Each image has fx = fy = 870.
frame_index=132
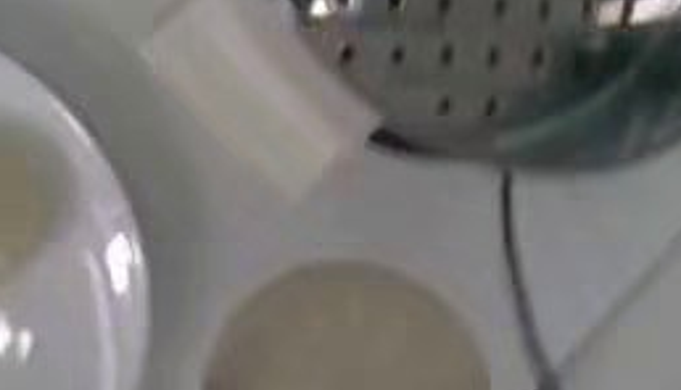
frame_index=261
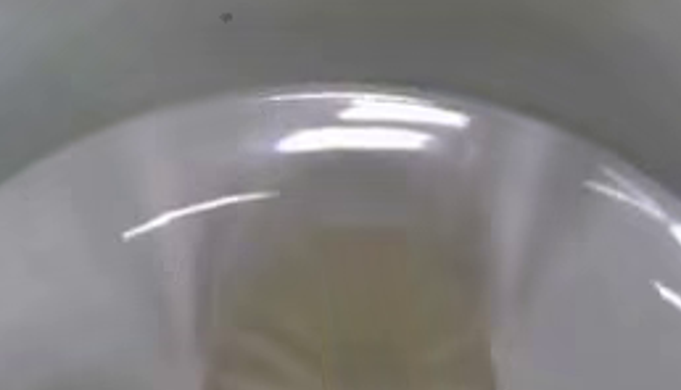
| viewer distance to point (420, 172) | 24.6 centimeters |
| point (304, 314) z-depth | 23.1 centimeters |
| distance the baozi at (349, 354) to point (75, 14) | 12.9 centimeters |
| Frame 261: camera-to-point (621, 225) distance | 24.8 centimeters |
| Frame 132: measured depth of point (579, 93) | 40.5 centimeters |
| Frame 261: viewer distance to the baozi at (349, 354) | 22.9 centimeters |
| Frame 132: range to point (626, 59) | 41.0 centimeters |
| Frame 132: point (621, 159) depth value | 35.7 centimeters |
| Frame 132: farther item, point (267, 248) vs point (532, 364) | Point (532, 364) |
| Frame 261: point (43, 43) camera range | 25.7 centimeters |
